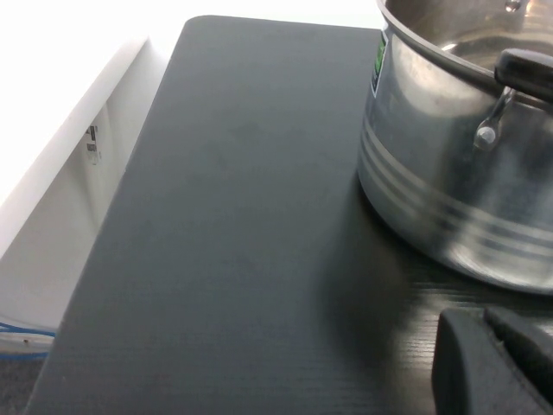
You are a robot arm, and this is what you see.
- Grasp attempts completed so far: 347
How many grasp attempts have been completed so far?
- So far, 347 grasp attempts have been completed.
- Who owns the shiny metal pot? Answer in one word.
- Unknown
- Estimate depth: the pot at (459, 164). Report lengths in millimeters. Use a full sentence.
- The pot at (459, 164) appears at a camera distance of 266 mm.
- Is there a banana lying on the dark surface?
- No, there is no banana on the dark surface.
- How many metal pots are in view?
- Just one pot
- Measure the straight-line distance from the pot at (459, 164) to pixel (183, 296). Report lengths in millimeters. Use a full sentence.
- As the crow flies, the pot at (459, 164) to pixel (183, 296) is 156 mm.
